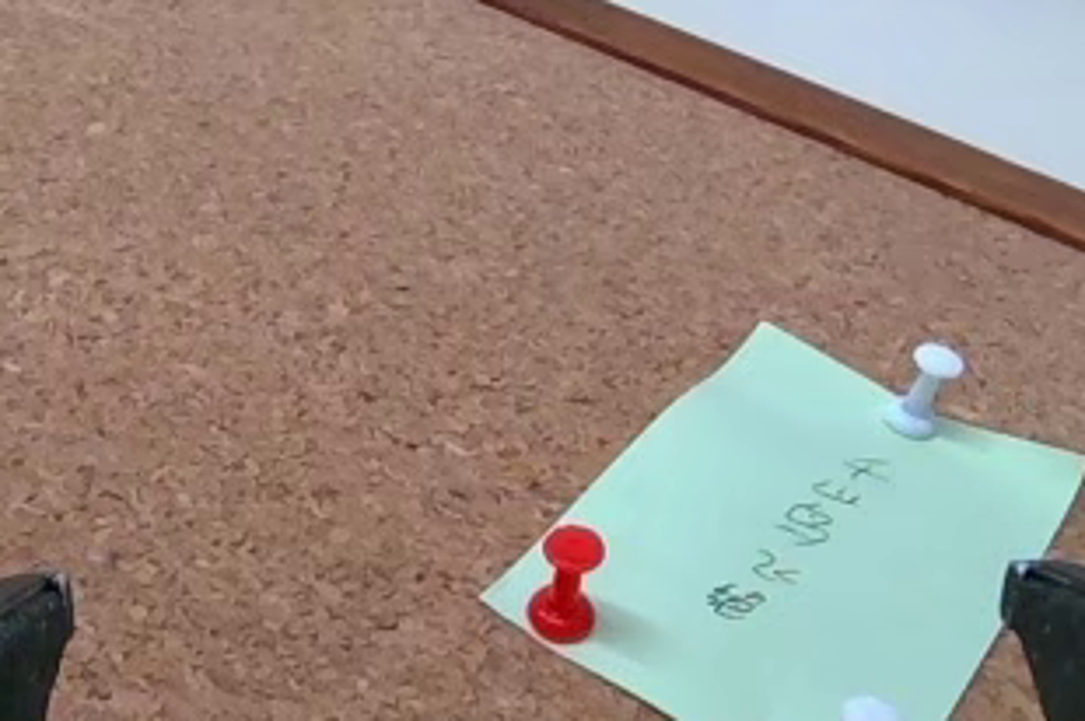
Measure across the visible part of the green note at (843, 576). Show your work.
Real size: about 5.2 cm
Endpoints: (625, 450), (982, 657)
Apparent size = sqrt((982 - 625)^2 + (657 - 450)^2) = 413 px
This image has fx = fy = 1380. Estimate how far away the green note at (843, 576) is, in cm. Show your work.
Depth = focal length * real size / apparent size = 1380 * 5.2 / 413 = 17.4 cm
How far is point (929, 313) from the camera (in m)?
0.223
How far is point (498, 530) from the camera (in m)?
0.172
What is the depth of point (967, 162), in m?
0.259
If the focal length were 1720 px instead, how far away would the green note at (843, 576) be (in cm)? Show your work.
Depth = focal length * real size / apparent size = 1720 * 5.2 / 413 = 21.7 cm
